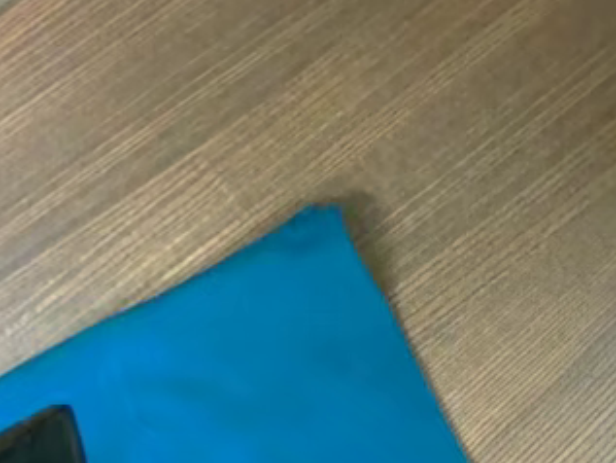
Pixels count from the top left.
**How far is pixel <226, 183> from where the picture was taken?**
12.8 in

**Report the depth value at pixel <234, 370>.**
12.2 in

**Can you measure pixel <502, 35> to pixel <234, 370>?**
8.4 in

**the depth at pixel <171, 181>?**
13.0 in

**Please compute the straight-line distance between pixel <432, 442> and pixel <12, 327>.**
8.4 in

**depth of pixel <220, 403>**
12.2 in

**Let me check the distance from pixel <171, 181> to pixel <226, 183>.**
1.1 in

